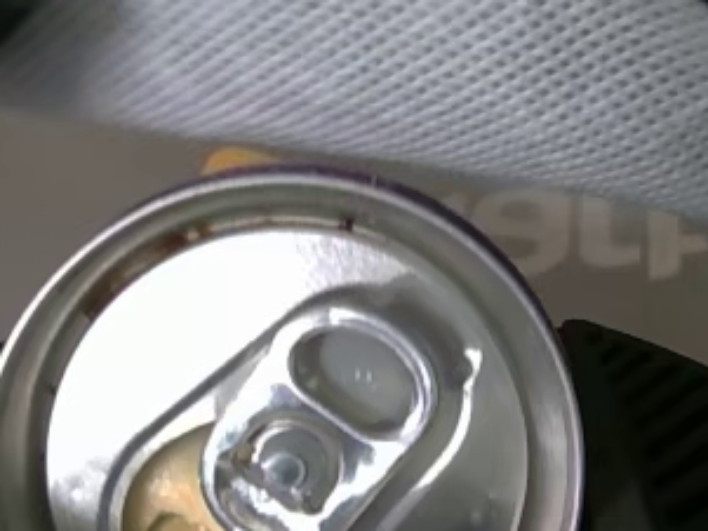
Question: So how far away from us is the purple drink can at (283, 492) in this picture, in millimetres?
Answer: Around 83 mm.

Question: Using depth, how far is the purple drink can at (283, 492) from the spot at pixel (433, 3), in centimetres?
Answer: 4.5 cm

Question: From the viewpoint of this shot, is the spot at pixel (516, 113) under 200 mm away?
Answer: Yes.

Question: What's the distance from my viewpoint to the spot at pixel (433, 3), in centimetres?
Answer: 8.1 cm, roughly.

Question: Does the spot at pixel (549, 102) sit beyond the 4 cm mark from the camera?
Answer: Yes.

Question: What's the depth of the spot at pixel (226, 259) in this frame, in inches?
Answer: Approximately 3.4 in.

